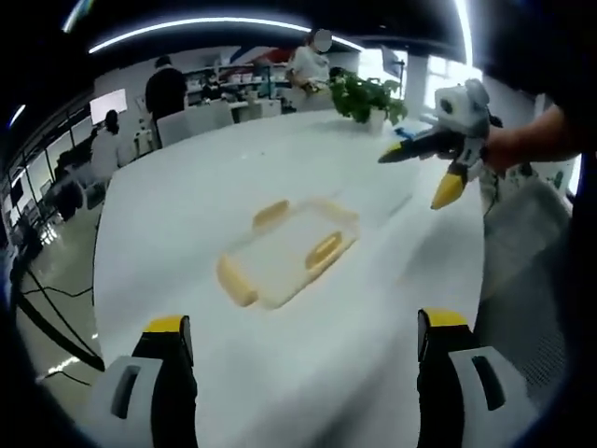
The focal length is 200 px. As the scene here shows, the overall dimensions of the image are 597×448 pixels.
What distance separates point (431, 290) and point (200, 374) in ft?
0.883

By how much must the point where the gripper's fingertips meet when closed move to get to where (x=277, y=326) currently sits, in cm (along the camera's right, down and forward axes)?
(-2.4, 4.9, 4.9)

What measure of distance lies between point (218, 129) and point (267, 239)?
0.947 metres

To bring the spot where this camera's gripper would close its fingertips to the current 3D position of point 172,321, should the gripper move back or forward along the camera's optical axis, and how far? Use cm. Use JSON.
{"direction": "back", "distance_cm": 4.4}

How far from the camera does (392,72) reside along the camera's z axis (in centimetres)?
168.9

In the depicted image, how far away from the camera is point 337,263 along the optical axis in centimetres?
23.5

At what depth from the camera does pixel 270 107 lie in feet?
9.382

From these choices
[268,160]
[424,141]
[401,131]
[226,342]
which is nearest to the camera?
[226,342]

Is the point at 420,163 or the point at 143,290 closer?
the point at 143,290

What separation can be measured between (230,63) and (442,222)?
5580 mm

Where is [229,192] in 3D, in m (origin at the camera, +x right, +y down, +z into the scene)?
(-0.146, -0.061, 0.366)

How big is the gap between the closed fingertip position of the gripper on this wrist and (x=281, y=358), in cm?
7.6

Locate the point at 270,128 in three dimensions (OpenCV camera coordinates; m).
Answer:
(-0.153, -0.438, 0.825)

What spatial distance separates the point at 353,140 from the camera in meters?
0.660

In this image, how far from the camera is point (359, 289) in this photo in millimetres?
205

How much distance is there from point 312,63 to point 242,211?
1.634 metres

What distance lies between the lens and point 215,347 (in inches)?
5.87

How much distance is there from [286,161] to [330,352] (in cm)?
43.9

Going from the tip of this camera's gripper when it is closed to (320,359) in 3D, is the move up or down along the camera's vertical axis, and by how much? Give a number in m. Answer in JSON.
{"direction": "down", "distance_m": 0.071}

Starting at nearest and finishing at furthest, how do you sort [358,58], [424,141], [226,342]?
1. [226,342]
2. [424,141]
3. [358,58]

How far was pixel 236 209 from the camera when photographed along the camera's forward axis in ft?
1.051

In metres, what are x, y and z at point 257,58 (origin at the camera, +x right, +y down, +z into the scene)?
(-1.269, -4.520, 3.883)

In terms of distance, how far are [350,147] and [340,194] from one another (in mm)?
303

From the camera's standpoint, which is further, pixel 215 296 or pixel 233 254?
pixel 233 254

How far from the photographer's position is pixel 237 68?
3.703 meters

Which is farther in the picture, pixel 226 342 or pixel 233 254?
pixel 233 254

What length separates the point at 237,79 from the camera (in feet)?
12.696
